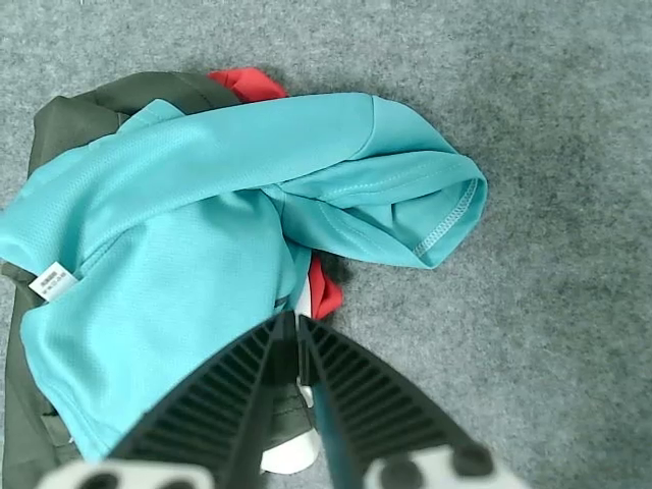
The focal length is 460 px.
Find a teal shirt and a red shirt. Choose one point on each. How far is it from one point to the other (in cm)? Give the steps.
Teal shirt: pixel (184, 204), depth ≈ 19.4 cm
Red shirt: pixel (246, 84), depth ≈ 24.5 cm
Gap in the image plane ≈ 6.9 cm
Depth gap = 24.5 - 19.4 = 5.1 cm
Total distance = sqrt(gap in the image plane^2 + depth gap^2) = sqrt(6.9^2 + 5.1^2) = 8.6 cm
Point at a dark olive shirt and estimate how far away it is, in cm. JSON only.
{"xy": [61, 122], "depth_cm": 21.7}
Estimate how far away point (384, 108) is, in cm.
23.1
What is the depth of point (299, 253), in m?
0.23
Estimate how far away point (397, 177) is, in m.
0.24
